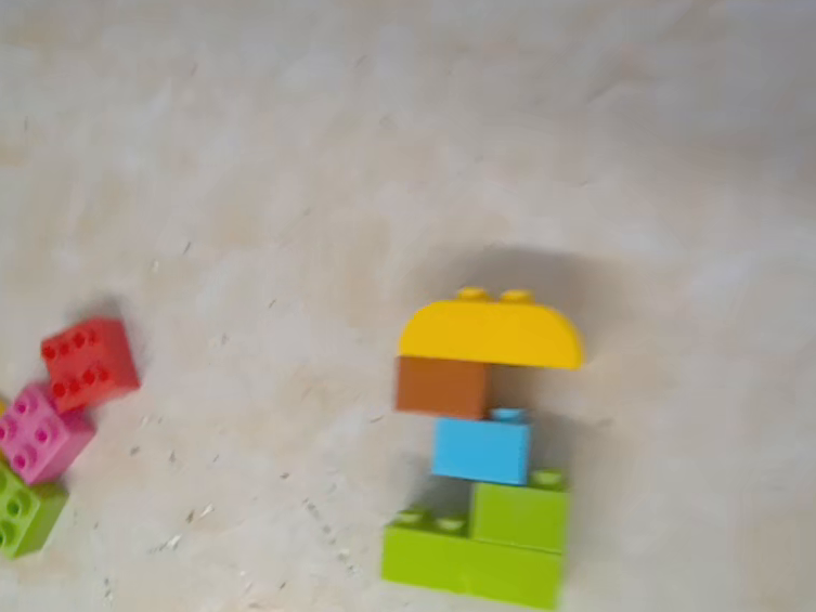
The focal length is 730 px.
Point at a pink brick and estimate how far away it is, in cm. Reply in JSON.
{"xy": [43, 438], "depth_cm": 32.9}
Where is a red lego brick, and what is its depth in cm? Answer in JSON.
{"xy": [87, 356], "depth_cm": 32.2}
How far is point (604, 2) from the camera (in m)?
0.265
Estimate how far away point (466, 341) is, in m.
0.255
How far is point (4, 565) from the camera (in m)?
0.363
